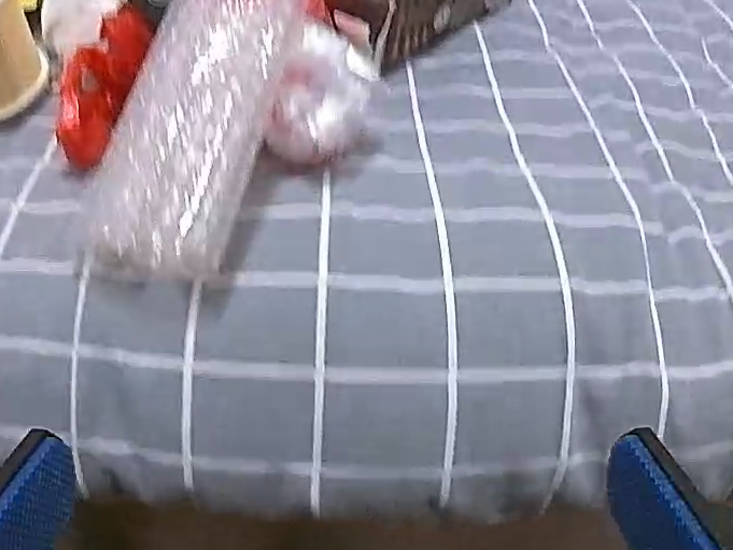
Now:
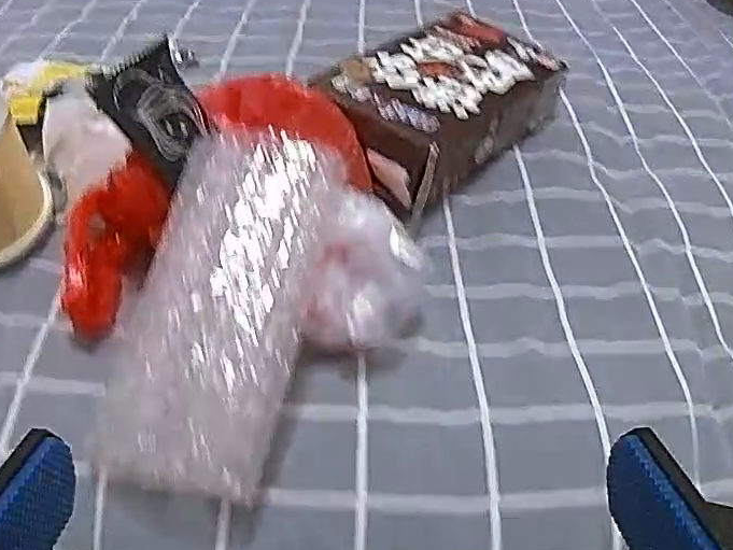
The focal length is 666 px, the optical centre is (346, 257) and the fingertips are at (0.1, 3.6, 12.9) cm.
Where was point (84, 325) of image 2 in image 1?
[75, 155]
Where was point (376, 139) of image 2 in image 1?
[342, 3]
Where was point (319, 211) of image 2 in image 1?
[283, 28]
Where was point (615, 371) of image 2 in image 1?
[565, 190]
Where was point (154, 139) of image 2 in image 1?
out of view
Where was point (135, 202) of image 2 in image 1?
[123, 51]
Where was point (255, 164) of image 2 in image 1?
out of view
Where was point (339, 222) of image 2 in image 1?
[302, 47]
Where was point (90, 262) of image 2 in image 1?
[83, 103]
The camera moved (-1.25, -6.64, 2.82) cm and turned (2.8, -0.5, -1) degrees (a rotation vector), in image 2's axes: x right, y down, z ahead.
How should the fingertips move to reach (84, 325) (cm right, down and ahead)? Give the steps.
Same point in image 1: (75, 155)
Lens distortion: too large to triangulate
Estimated depth ≈ 27.2 cm
Right of the camera ≈ -11.4 cm
Down from the camera ≈ 3.0 cm
From the fingertips = (right, down, depth) − fingertips = (-11.4, 3.0, 27.2) − (0.1, 3.6, 12.9) = (-11.5, -0.6, 14.3) cm
Would the fingertips close on that exact spot? no
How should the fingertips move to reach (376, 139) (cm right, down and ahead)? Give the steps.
Same point in image 1: (342, 3)
Lens distortion: too large to triangulate
Estimated depth ≈ 33.5 cm
Right of the camera = (x − centre x) × depth / focal length = (376 − 346) × 33.5 / 666 = 1.5 cm
Down from the camera = (y − centre y) × depth / focal length = (139 − 257) × 33.5 / 666 = -5.9 cm
From the fingertips = (right, down, depth) − fingertips = (1.5, -5.9, 33.5) − (0.1, 3.6, 12.9) = (1.4, -9.5, 20.6) cm
Would the fingertips close on that exact spot? no
